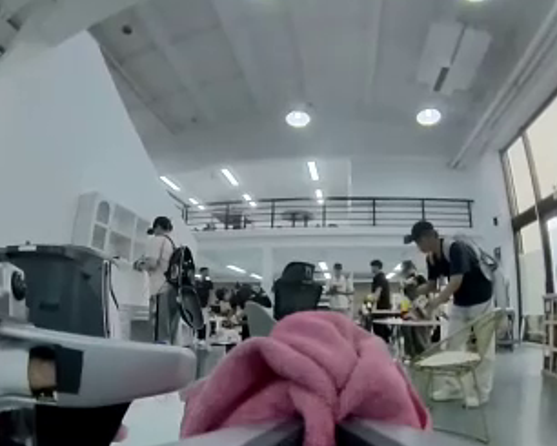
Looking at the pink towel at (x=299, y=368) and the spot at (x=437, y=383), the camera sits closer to the pink towel at (x=299, y=368).
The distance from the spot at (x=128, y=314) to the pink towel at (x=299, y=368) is 3.08 m.
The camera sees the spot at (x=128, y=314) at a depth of 2.62 m.
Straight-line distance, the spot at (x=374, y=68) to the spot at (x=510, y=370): 5.96 m.
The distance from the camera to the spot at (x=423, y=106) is 5.94 m.
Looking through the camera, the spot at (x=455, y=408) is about 1.37 m away.
